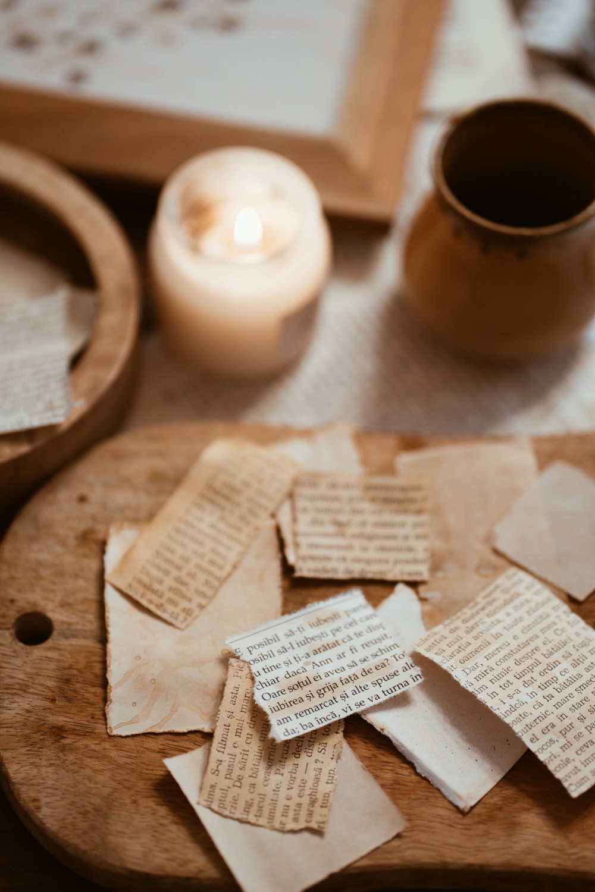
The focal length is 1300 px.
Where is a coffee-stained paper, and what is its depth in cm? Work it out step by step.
Position in the image: (178, 656)
Edges: (108, 731), (276, 531)
Size in pixels = sqrt((276 - 108)^2 + (731 - 531)^2) = 261 px
True size: about 8.2 cm
Depth = focal length * true size / size in pixels = 1300 * 8.2 / 261 = 40.8 cm
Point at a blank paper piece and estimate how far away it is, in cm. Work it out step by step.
Position in the image: (442, 719)
Edges: (382, 603), (482, 795)
Size in pixels = sqrt((482 - 382)^2 + (795 - 603)^2) = 216 px
True size: about 6.6 cm
Depth = focal length * true size / size in pixels = 1300 * 6.6 / 216 = 39.7 cm
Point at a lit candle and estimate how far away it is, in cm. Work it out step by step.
Position in the image: (238, 260)
Edges: (237, 376), (240, 148)
Size in pixels = sqrt((240 - 237)^2 + (376 - 148)^2) = 228 px
True size: about 8.5 cm
Depth = focal length * true size / size in pixels = 1300 * 8.5 / 228 = 48.5 cm
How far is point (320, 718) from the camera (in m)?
0.391
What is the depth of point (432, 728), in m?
0.397
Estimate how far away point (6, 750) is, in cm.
39.2
